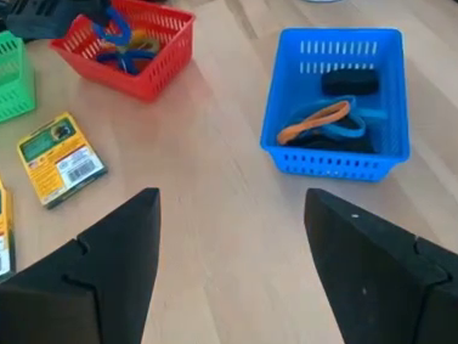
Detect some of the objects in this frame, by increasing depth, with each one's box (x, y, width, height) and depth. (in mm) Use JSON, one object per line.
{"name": "orange-handled scissors", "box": [277, 100, 74, 46], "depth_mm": 364}
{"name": "black eraser", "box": [322, 69, 57, 27], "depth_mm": 400}
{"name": "blue plastic basket", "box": [261, 29, 148, 152], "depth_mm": 418}
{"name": "yellow crayon box", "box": [18, 112, 89, 96], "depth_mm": 424}
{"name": "blue-handled scissors", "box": [94, 7, 65, 68], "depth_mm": 486}

